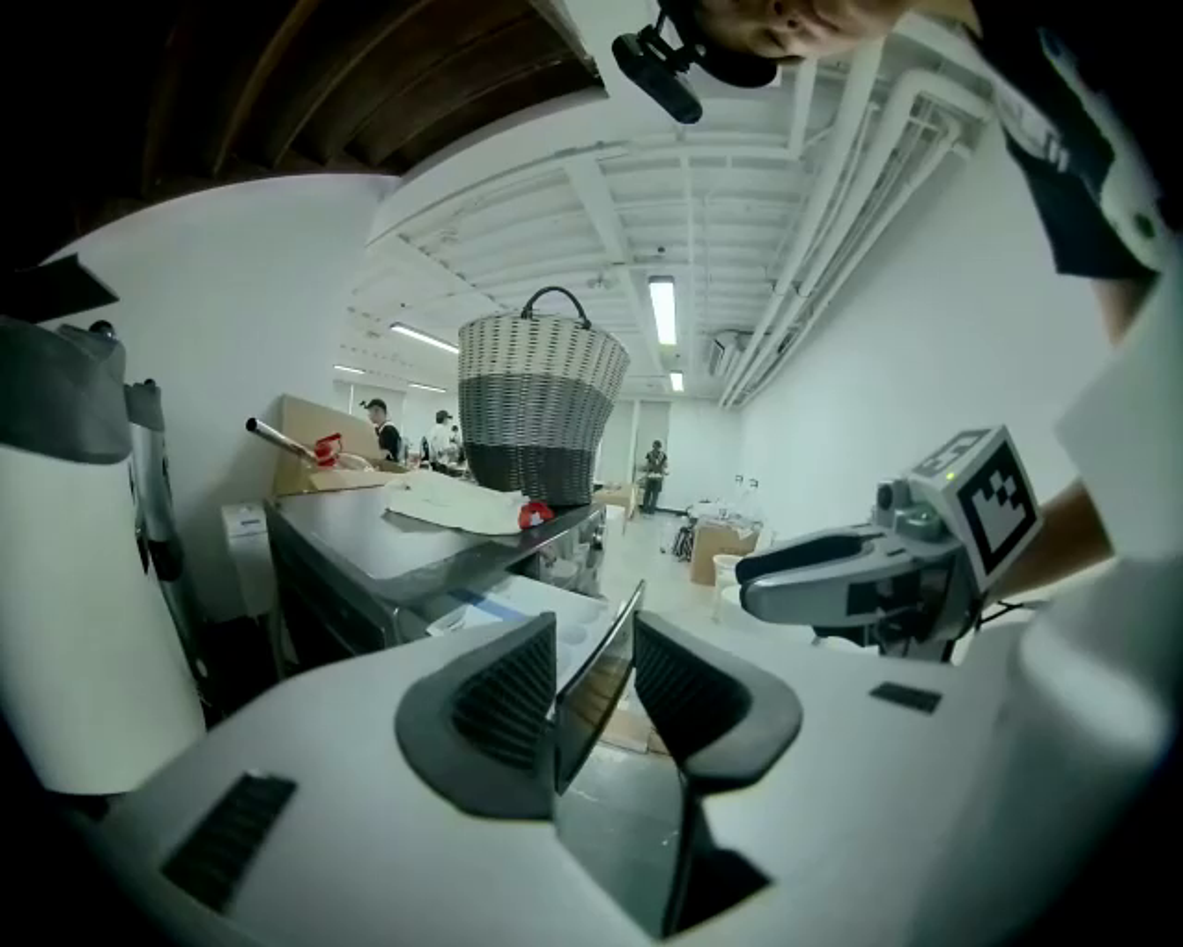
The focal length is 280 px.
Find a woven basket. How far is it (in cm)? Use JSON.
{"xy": [540, 380], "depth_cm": 55.0}
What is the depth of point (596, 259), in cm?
204.4
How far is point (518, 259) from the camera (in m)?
2.098
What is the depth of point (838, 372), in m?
1.518
